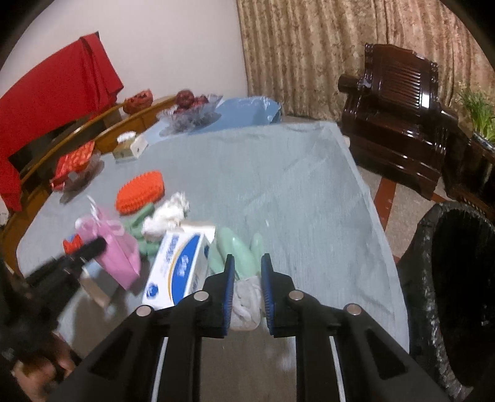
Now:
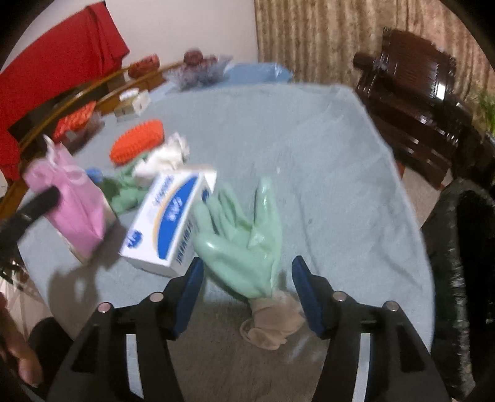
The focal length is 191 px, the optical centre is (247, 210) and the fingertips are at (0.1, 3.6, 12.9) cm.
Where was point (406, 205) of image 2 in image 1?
[382, 244]
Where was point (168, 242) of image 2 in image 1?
[181, 294]
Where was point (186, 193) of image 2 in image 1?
[191, 251]
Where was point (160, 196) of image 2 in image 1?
[169, 254]
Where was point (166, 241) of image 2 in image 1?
[179, 293]
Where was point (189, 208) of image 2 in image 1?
[195, 264]
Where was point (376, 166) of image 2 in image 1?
[356, 208]
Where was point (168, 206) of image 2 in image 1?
[177, 263]
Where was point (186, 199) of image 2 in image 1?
[192, 257]
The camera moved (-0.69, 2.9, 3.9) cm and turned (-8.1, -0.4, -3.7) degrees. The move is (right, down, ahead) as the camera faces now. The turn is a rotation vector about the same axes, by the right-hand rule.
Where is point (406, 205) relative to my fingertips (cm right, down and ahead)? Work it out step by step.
In image 1: (382, 244)
Lens distortion: too large to triangulate
Depth ≈ 15.0 cm
Right of the camera ≈ 16.9 cm
Down from the camera ≈ -0.5 cm
Offset = (right, down, depth) - fingertips = (16.9, -0.5, 15.0) - (0.1, 3.6, 12.9) = (16.8, -4.1, 2.1) cm
Between the fingers? no
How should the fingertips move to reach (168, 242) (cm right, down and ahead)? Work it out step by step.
In image 1: (181, 294)
Lens distortion: too large to triangulate
Depth ≈ 14.1 cm
Right of the camera ≈ -6.3 cm
Down from the camera ≈ 2.6 cm
Offset = (right, down, depth) - fingertips = (-6.3, 2.6, 14.1) - (0.1, 3.6, 12.9) = (-6.4, -1.0, 1.2) cm
Between the fingers? no
